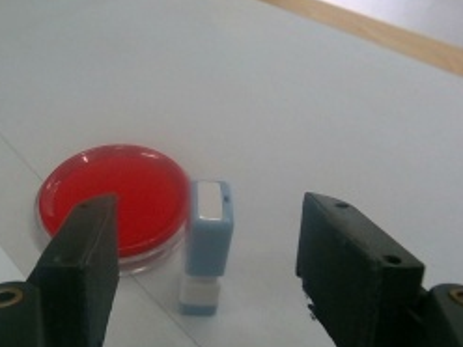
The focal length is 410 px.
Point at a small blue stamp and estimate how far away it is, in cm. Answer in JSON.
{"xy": [208, 247], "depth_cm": 14.1}
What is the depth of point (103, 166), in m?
0.220
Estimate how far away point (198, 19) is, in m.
0.380
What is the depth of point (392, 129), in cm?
26.2
